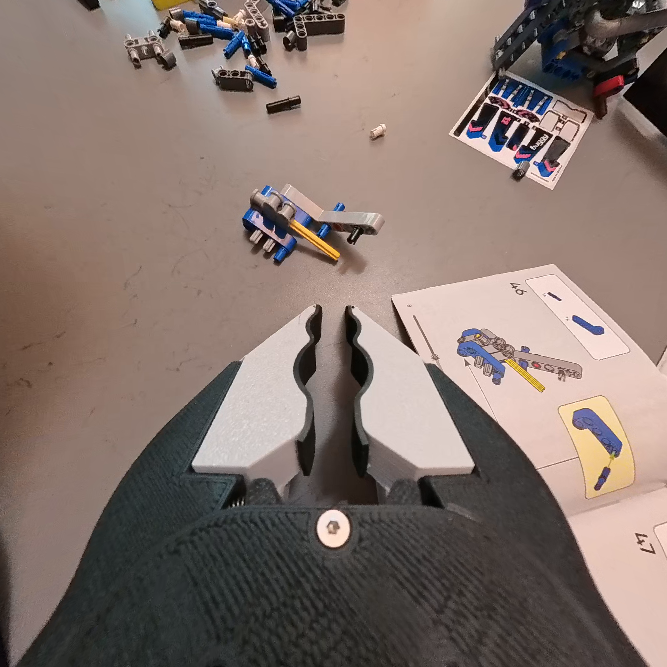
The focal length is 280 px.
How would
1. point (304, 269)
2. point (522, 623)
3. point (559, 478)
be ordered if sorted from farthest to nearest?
point (304, 269)
point (559, 478)
point (522, 623)

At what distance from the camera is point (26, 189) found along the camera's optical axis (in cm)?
16.7

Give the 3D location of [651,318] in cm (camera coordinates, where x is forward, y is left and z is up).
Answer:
(16.3, -18.6, 0.9)

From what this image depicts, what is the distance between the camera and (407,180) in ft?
0.601

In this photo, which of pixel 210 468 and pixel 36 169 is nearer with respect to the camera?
pixel 210 468

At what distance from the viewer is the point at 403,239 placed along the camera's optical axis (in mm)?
171

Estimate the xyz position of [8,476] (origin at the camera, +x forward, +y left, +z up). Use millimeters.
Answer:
(126, 147, -64)

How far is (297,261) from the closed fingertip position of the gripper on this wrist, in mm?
36

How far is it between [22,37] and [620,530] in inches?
18.50

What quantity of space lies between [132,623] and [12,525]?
14.4 cm

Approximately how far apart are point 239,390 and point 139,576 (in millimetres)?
44

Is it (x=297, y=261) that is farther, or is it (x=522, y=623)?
(x=297, y=261)

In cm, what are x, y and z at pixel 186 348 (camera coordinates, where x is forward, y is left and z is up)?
(14.7, 7.7, -0.8)

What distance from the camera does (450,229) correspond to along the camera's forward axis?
0.174 m

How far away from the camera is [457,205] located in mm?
179

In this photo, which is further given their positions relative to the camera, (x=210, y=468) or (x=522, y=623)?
(x=210, y=468)

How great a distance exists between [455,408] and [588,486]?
9.4 centimetres

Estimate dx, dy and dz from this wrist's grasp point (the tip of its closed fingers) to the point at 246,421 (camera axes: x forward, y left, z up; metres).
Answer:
(-0.079, 0.023, -0.038)

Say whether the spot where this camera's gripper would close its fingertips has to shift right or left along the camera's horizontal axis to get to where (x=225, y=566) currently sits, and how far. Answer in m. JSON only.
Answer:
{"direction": "left", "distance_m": 0.017}

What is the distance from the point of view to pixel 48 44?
0.655 ft

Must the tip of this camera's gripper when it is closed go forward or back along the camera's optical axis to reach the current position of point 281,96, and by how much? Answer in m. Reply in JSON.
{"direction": "forward", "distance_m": 0.045}

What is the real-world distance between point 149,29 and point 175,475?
1.033 ft

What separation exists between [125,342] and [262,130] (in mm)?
159

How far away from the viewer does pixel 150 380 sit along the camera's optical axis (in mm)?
141

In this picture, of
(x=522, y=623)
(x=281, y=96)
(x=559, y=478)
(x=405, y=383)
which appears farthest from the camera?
(x=281, y=96)

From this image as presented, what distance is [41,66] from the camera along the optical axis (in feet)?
0.635

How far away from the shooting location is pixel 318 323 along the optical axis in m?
0.127
